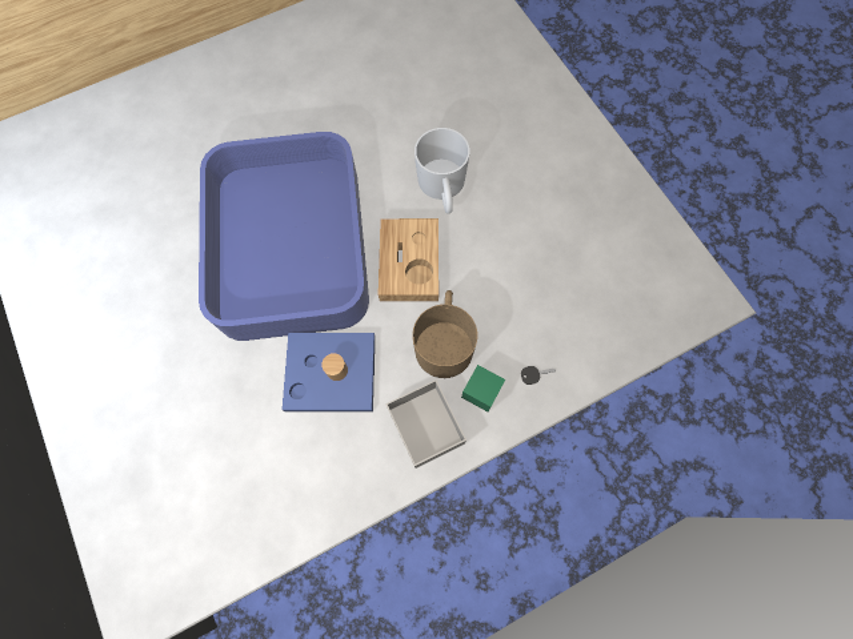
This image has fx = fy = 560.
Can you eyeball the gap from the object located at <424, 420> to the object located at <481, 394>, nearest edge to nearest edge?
2.3 centimeters
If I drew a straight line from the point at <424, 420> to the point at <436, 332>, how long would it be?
12.1 centimeters
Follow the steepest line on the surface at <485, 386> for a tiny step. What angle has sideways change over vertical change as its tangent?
90 degrees
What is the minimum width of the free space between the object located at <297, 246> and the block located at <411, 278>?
1.5 centimeters
